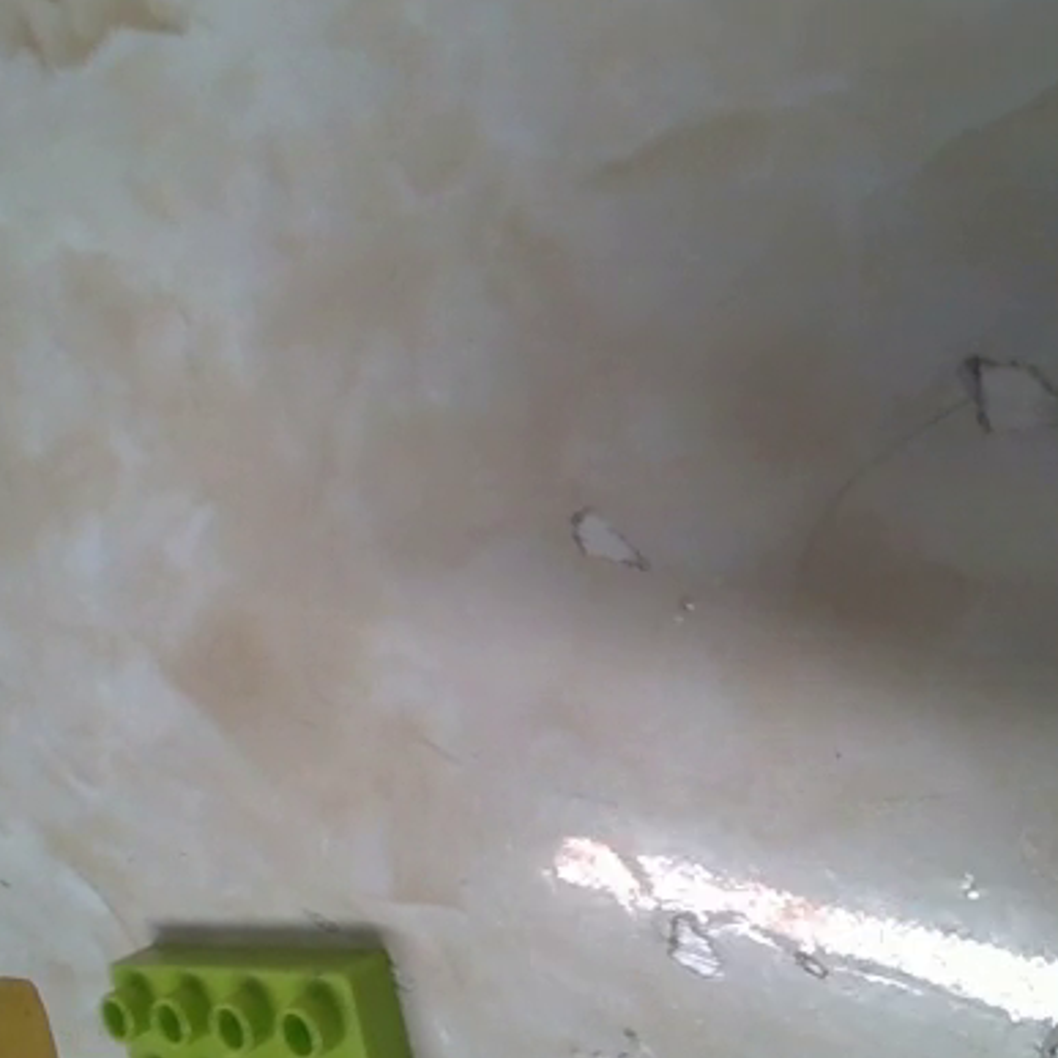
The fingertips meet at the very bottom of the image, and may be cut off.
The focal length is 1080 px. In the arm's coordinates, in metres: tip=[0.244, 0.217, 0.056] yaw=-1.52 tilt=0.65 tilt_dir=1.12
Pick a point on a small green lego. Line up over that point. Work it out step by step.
Small green lego: pixel (274, 1051)
Spot straight below the gripper: (788, 867)
Offset right in the image ≈ -0.083 m
Offset up in the image ≈ -0.046 m
Image right, in the arm's axes = (cos(yaw), sin(yaw)) = (cos(-1.52), sin(-1.52)) = (0.051, -0.999)
Image up, in the arm's axes = (-sin(yaw), cos(yaw)) = (0.999, 0.051)
Move = offset right * image right + offset up * image up = -0.083 * (0.051, -0.999) + (-0.046) * (0.999, 0.051) = (-0.050, 0.081) m
Target = tip + move = (0.244, 0.217) + (-0.050, 0.081) = (0.194, 0.298) m
Length of the move = sqrt((-0.050)^2 + 0.081^2) = 0.095 m
Already lined up (within 0.02 m)? 0.095 >= 0.02, so no
